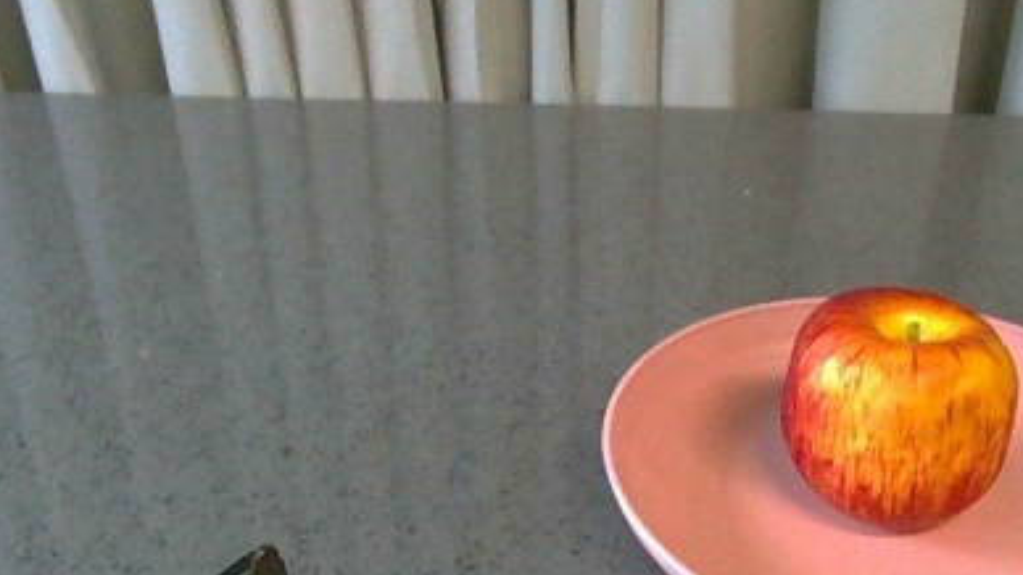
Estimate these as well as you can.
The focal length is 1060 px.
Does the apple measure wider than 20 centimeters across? no
